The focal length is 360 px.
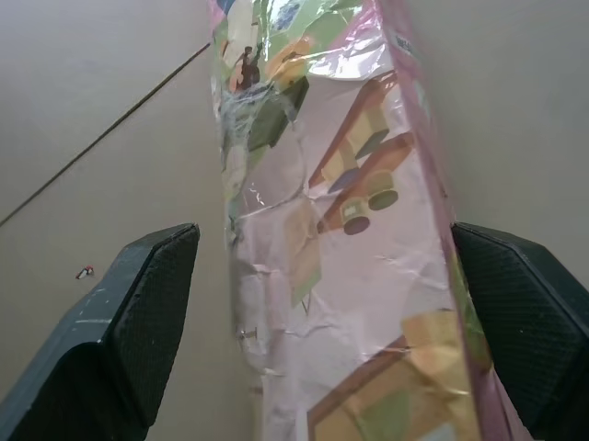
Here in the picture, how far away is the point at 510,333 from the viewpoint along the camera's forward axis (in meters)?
0.07

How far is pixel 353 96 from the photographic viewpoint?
0.300 ft

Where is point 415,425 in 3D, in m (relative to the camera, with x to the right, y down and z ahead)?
(0.023, 0.040, 0.069)

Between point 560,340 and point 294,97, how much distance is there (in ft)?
0.26

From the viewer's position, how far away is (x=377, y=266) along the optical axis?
3.20 inches

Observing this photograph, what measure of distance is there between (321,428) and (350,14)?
10.5 centimetres

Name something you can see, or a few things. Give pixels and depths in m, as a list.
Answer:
- packet (351, 239): 0.086 m

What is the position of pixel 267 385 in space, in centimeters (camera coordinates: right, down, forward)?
(-0.7, 4.1, 9.1)

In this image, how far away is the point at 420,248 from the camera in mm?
78

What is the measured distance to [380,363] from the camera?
0.244 feet

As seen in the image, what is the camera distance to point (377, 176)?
86mm

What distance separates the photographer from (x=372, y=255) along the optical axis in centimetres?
8.3

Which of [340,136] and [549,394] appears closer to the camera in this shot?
[549,394]

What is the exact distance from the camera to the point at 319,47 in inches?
3.87

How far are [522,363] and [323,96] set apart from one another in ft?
0.25

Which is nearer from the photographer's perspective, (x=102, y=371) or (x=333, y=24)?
(x=102, y=371)
